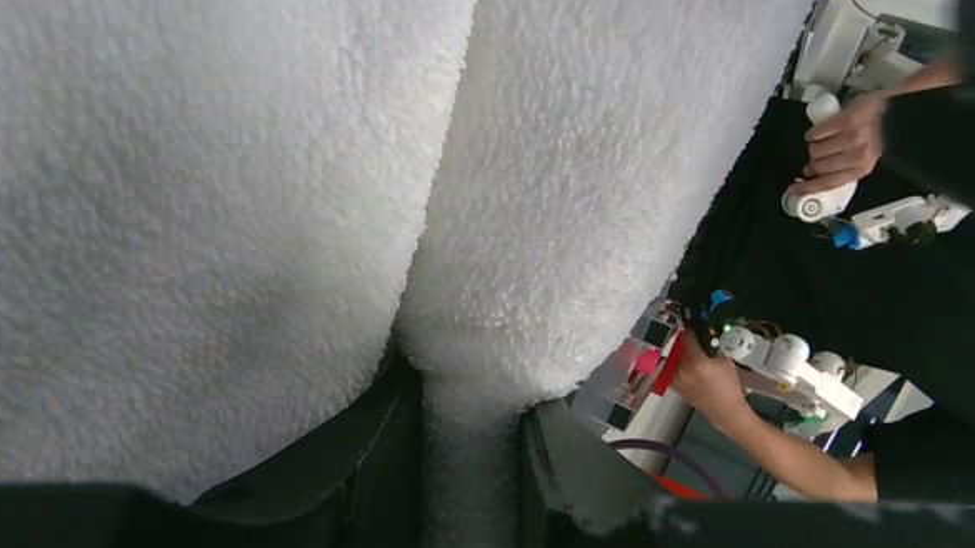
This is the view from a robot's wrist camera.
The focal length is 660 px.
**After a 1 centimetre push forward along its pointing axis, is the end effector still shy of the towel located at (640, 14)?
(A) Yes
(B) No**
(A) Yes

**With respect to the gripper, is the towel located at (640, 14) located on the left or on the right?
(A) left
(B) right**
(B) right

